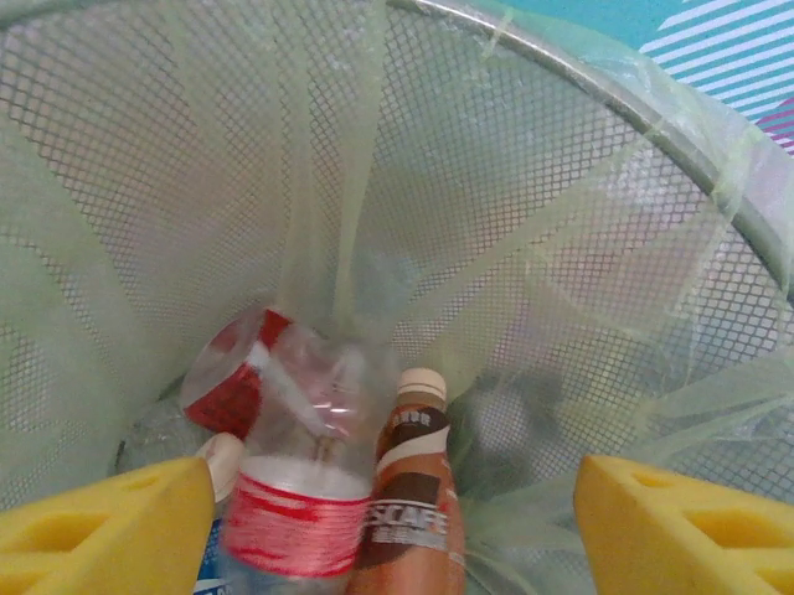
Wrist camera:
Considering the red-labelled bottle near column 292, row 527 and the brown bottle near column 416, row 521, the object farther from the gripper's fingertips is the brown bottle.
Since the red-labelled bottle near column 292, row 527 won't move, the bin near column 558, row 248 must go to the left in the image to meet it.
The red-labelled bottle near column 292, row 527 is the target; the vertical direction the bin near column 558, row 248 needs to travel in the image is down.
